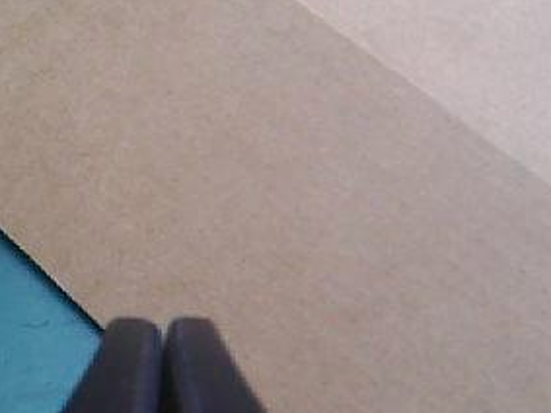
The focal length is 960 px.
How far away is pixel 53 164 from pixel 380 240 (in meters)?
0.09

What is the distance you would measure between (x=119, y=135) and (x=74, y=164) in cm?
1.5

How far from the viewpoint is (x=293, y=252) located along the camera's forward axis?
264mm

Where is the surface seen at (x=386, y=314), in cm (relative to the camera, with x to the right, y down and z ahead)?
(2.8, 2.8, 26.1)

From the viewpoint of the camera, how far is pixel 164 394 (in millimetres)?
99

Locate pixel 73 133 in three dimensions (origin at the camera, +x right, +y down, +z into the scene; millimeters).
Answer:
(-58, -21, 272)

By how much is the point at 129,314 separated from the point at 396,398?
7.1 centimetres

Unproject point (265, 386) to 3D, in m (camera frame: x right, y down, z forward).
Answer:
(-0.003, 0.045, 0.247)

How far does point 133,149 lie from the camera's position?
270 mm

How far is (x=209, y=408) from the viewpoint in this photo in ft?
0.32

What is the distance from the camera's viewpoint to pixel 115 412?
9.4 cm

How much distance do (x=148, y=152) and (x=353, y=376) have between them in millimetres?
82

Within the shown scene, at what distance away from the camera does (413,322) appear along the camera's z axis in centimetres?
26.1

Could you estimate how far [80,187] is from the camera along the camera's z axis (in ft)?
0.87

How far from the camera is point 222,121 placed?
10.93 inches

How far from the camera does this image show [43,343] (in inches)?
9.63
